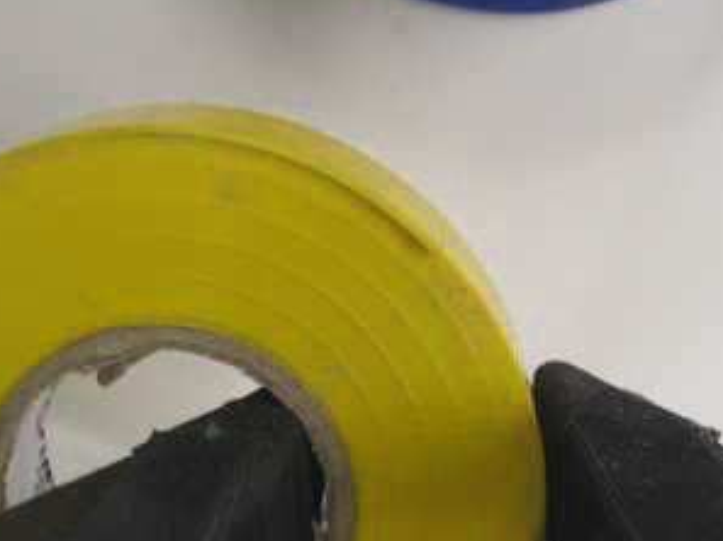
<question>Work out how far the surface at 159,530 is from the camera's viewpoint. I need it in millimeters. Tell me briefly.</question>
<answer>Approximately 98 millimetres.</answer>
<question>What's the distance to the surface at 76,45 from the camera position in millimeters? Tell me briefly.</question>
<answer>Roughly 212 millimetres from the viewpoint.</answer>
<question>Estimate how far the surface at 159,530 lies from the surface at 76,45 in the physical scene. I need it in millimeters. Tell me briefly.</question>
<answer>Just about 126 millimetres.</answer>
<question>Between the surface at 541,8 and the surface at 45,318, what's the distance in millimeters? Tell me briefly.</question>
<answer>About 88 millimetres, straight-line.</answer>
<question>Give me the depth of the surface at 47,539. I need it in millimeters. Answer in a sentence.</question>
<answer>The surface at 47,539 sits about 97 millimetres away.</answer>
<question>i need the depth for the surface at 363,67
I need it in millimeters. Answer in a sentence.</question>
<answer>It's roughly 211 millimetres from the lens.</answer>
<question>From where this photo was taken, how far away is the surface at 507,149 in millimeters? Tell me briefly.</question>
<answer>Somewhere near 211 millimetres.</answer>
